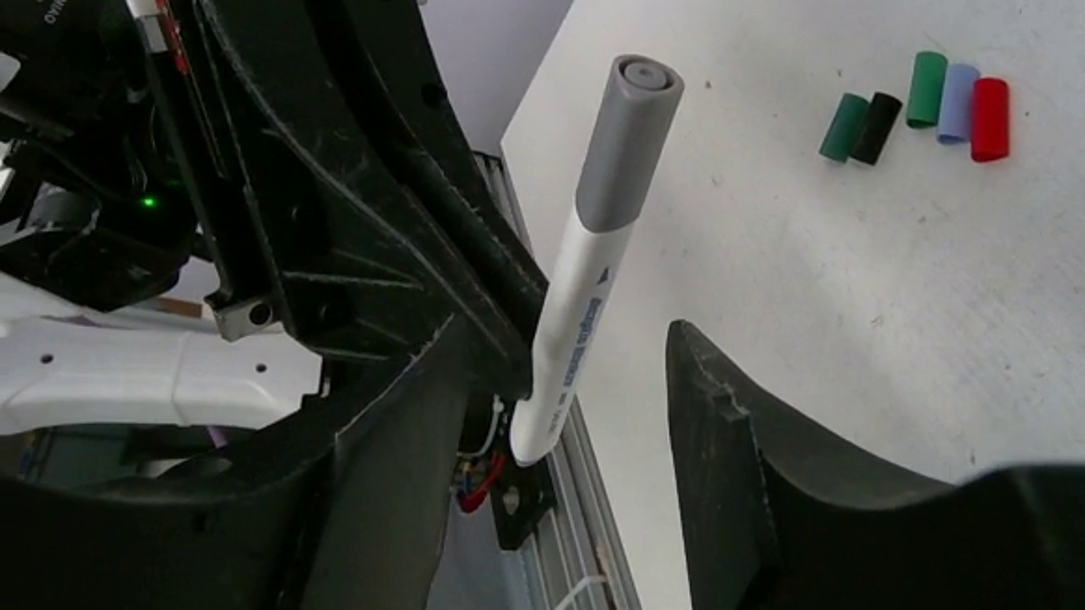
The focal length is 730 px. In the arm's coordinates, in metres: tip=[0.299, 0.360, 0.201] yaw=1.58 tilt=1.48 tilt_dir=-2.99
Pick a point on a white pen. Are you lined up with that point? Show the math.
White pen: at (644, 90)
Where the gripper would land, going straight down: (567, 337)
Error right in the image ≈ 0.050 m
Error up in the image ≈ 0.020 m
Image right, in the arm's axes = (cos(yaw), sin(yaw)) = (cos(1.58), sin(1.58)) = (-0.009, 1.000)
Image up, in the arm's axes = (-sin(yaw), cos(yaw)) = (-1.000, -0.009)
Move = error right × image right + error up × image up = 0.050 × (-0.009, 1.000) + 0.020 × (-1.000, -0.009) = (-0.020, 0.050) m
New position = tip + move = (0.299, 0.360) + (-0.020, 0.050) = (0.279, 0.410) m
Distance to move = √((-0.020)² + 0.050²) = 0.054 m
Lined up (within 0.02 m)? 0.054 ≥ 0.02, so no
